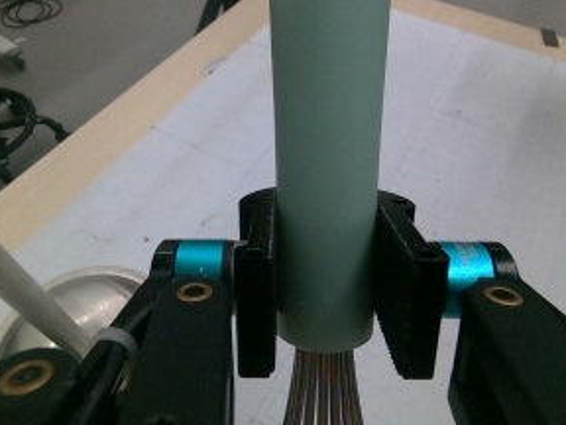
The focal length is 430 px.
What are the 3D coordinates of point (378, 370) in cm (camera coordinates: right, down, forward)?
(7.3, 12.2, 33.1)

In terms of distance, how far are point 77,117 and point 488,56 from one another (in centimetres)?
127.8

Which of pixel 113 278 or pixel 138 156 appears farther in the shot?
pixel 138 156

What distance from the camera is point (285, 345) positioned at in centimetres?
34.1

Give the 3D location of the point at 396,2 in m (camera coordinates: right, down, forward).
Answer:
(0.180, -0.335, 0.674)

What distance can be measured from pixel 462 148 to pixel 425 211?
10.7 centimetres

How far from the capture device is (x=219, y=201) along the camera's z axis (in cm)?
42.1

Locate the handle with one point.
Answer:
[327, 154]

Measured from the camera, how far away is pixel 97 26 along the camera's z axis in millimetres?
1720

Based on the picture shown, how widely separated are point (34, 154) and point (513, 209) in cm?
133.4

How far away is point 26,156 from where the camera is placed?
1.297m

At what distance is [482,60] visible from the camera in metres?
0.580

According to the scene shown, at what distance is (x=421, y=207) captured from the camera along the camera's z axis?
42.6cm

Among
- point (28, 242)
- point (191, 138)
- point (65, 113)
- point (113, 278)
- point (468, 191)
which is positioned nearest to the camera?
point (113, 278)

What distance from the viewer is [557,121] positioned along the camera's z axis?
0.511 meters

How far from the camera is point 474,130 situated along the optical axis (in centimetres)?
49.4

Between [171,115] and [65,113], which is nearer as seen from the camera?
[171,115]

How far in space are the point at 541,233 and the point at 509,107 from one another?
188 mm
